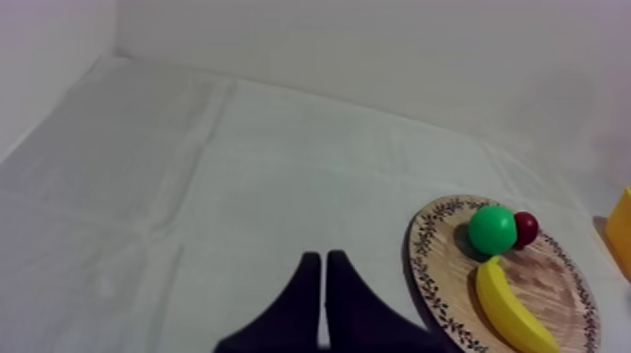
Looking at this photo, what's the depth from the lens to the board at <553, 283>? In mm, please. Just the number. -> 415
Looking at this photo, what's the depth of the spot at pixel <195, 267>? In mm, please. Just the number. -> 313
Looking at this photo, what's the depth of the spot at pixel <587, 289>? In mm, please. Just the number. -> 416
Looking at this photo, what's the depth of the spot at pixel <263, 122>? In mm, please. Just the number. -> 552
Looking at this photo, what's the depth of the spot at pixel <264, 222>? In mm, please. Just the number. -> 386
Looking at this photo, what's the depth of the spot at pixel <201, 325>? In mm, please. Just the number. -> 269
